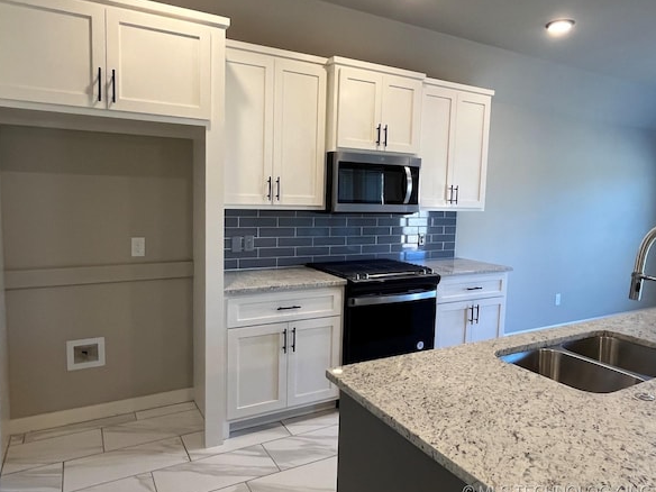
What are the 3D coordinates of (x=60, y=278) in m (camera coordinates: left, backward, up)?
(1.55, -2.60, -0.18)

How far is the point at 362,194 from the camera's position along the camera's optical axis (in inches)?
119

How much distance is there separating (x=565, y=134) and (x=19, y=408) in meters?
5.10

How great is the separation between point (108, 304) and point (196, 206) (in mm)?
819

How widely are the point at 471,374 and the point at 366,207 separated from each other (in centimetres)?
180

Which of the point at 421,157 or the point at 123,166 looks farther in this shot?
the point at 421,157

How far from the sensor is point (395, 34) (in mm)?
3443

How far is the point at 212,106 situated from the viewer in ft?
7.70

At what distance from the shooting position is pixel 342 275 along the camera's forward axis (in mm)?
2855

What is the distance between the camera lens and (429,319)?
3.12 meters

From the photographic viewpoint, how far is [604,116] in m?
4.80

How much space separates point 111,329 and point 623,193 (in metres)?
5.52

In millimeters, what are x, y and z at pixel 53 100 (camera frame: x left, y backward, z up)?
(1244, -2020, 660)

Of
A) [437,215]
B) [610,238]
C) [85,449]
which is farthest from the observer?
[610,238]

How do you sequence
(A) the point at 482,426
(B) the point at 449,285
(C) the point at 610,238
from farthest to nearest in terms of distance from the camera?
(C) the point at 610,238, (B) the point at 449,285, (A) the point at 482,426

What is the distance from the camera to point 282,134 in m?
2.78

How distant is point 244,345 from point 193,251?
754 millimetres

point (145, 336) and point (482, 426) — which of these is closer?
point (482, 426)

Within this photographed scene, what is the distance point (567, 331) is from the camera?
1.83 m

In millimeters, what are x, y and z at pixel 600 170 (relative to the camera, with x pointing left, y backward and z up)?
(-3036, -4904, 846)

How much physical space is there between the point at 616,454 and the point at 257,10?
2993mm

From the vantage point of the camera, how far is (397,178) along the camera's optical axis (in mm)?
3152

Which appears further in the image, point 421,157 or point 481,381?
point 421,157
